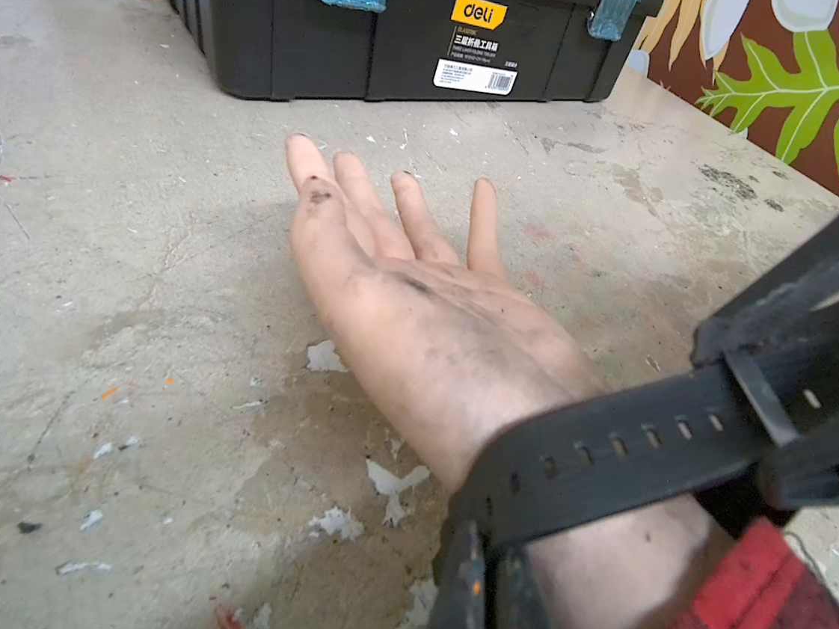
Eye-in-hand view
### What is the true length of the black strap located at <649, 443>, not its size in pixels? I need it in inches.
2.4 in

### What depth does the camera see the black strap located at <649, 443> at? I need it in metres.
0.093 m

